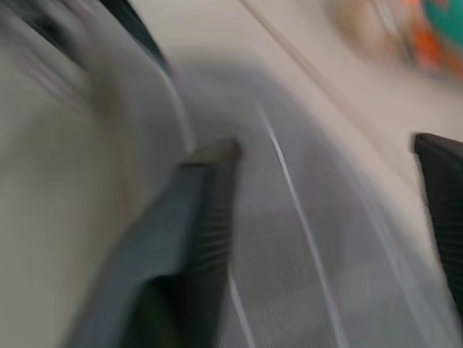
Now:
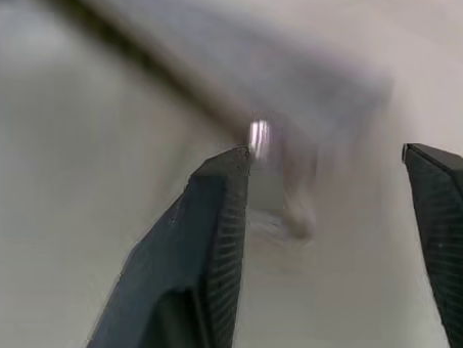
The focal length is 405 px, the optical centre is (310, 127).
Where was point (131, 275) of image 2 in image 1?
on the gripper
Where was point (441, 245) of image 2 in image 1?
on the gripper
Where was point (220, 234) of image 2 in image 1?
on the gripper
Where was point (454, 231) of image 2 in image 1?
on the gripper
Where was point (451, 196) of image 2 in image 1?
on the gripper
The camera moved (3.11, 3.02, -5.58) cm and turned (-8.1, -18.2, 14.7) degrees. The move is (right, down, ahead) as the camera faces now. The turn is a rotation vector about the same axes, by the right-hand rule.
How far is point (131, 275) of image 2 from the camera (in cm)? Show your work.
Same point in image 1: it moves with the camera, so can't triangulate
Depth ≈ 6.1 cm
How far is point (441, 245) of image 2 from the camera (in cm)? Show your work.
Same point in image 1: it moves with the camera, so can't triangulate
Depth ≈ 7.7 cm
